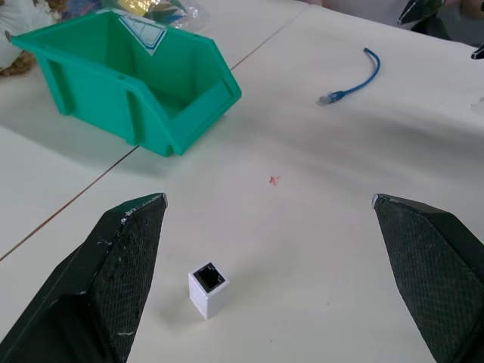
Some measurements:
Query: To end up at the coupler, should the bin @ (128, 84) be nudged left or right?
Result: right
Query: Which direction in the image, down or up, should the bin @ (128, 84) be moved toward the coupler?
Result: down
